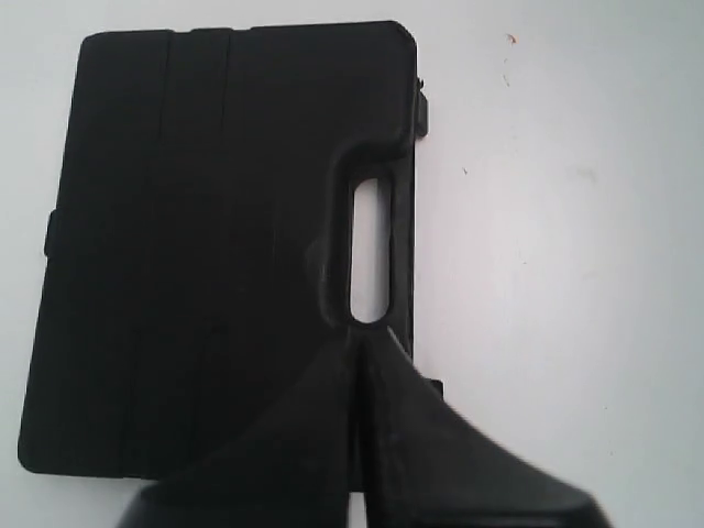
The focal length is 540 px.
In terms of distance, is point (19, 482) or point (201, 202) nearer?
point (201, 202)

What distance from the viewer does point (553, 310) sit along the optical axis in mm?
336

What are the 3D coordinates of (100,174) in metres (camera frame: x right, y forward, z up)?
(-0.151, 0.329, 0.041)

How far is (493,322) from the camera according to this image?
33.9 centimetres

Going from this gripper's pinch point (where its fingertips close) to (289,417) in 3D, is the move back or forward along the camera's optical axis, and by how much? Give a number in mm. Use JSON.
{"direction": "back", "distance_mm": 42}

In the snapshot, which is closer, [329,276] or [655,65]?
[329,276]

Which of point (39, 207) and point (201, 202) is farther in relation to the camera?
point (39, 207)

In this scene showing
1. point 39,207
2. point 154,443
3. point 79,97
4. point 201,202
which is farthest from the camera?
point 39,207

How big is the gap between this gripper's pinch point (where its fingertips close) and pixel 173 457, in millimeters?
209

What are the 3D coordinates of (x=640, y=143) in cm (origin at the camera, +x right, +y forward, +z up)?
(18.6, 35.2, 6.3)

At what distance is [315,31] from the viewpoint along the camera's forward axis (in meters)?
0.334

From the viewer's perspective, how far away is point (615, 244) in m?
0.341

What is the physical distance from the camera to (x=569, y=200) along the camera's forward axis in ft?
1.147

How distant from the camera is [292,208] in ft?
1.021

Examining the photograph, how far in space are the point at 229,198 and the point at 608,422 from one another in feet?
0.844

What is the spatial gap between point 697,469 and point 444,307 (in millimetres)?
166

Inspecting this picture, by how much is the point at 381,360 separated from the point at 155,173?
10.44 inches

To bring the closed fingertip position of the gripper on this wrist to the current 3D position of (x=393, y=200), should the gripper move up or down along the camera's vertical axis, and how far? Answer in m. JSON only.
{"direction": "up", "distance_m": 0.059}

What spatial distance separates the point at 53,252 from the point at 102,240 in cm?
3.1

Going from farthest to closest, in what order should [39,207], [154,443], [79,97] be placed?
[39,207]
[79,97]
[154,443]

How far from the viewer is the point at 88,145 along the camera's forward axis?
0.334m

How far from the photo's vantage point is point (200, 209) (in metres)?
0.317

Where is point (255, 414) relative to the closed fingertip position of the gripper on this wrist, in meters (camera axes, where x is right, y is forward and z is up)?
(-0.052, 0.168, -0.057)

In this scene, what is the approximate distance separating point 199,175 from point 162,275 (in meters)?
0.062

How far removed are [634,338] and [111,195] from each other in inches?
12.75

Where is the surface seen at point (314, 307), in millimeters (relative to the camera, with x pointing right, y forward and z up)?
(-20, 297, -36)

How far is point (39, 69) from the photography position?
16.24 inches
